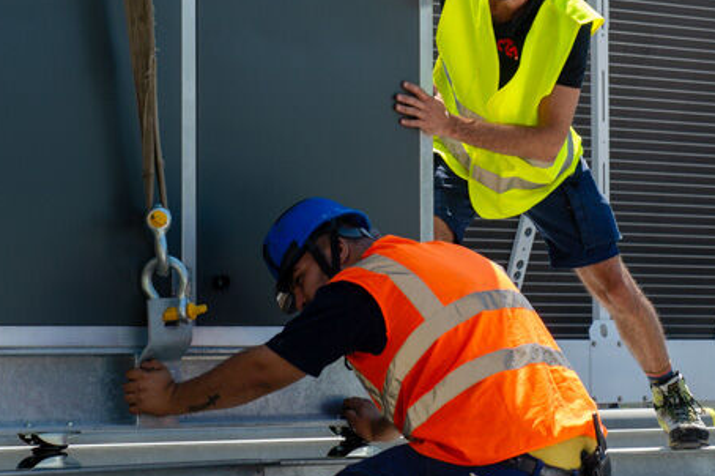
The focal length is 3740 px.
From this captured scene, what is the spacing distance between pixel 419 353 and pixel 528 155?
6.56 ft

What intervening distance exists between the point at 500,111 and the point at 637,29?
14.8m

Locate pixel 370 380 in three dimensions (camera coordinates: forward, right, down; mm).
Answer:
(9085, 33, 346)

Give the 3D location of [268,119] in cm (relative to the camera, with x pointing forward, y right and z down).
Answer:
(942, -22, -30)

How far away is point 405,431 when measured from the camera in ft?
29.2

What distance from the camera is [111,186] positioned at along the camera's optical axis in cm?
888

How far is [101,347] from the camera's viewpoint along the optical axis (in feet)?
29.1

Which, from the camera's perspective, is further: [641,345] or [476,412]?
[641,345]

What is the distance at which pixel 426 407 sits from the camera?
28.8 ft

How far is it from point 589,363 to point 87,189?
45.8 feet

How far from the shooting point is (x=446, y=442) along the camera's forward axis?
867 cm

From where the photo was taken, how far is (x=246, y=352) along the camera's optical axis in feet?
28.5

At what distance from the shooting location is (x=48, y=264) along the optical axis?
8.74 meters

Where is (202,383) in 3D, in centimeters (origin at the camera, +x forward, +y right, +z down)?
(874, -36, 34)

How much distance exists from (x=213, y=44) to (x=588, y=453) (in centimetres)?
136

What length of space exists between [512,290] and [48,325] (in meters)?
1.15

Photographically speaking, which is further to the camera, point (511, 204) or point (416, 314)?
point (511, 204)

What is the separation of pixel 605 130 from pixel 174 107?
16.3m

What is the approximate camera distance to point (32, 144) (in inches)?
341

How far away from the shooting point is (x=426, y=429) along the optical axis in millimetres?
8734

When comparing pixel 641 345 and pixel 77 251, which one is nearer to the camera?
pixel 77 251
